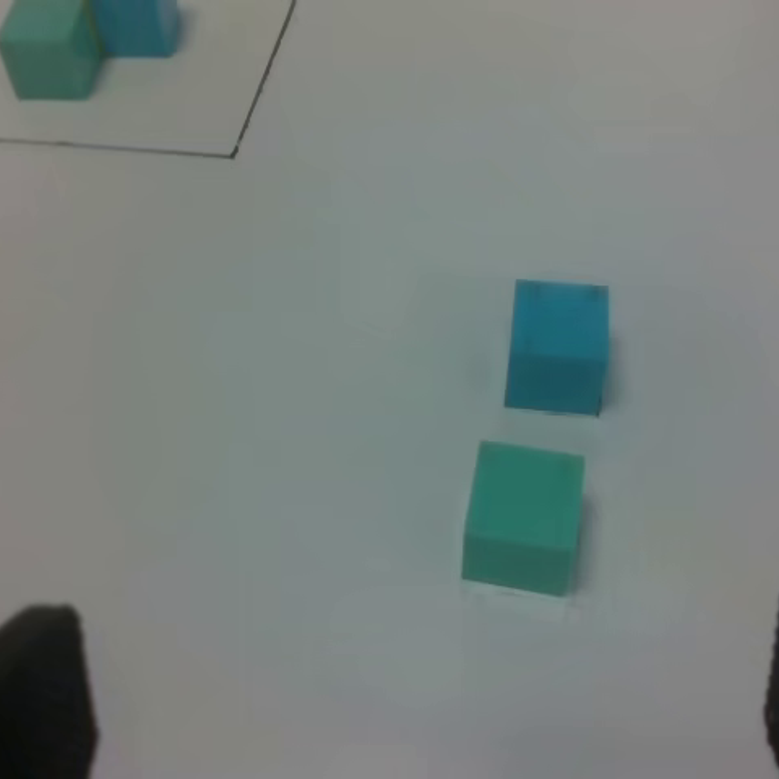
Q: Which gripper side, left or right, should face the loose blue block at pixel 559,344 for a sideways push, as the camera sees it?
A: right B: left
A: A
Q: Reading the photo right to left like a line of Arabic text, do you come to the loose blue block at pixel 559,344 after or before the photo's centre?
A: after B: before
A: B
